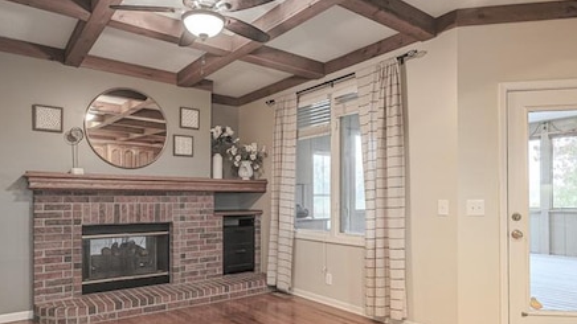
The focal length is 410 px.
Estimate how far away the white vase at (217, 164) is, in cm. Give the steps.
Endpoints: (217, 152), (217, 179)
Physical span ≈ 34.5 cm
Span in the image = 179 - 152 = 27 px
Distance = focal length · physical span / span in the image = 410 · 34.5 / 27 = 523.9 cm
